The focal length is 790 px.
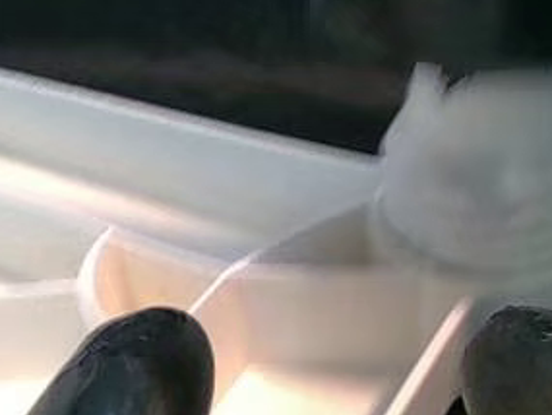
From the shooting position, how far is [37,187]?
0.247m

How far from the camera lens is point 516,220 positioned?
0.551ft

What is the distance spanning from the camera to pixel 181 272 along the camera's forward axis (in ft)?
0.655

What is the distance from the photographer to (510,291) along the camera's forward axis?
0.173 m

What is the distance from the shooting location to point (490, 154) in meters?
0.163

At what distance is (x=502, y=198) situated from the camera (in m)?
0.166

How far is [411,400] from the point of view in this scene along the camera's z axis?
0.498 ft

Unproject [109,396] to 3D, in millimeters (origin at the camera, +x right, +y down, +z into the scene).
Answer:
(-16, 18, 72)

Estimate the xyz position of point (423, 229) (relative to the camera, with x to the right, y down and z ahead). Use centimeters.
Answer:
(3.3, 0.5, 17.5)

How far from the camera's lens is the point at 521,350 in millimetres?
86

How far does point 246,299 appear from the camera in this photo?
18.3 cm

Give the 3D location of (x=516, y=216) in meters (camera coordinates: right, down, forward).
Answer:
(0.051, 0.002, 0.168)
